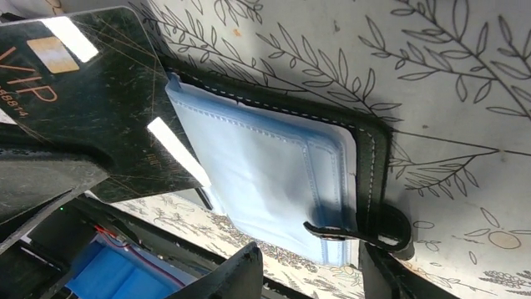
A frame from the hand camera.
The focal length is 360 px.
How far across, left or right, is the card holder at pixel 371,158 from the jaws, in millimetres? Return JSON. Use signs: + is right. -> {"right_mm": 17}
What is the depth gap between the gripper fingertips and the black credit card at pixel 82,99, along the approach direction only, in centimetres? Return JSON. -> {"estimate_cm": 2.1}
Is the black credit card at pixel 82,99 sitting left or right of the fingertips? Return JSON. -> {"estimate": "left"}
